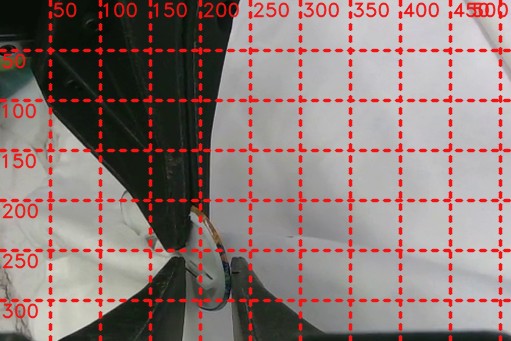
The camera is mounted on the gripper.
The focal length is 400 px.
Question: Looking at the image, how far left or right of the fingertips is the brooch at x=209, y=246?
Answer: It's 0.1 cm right.

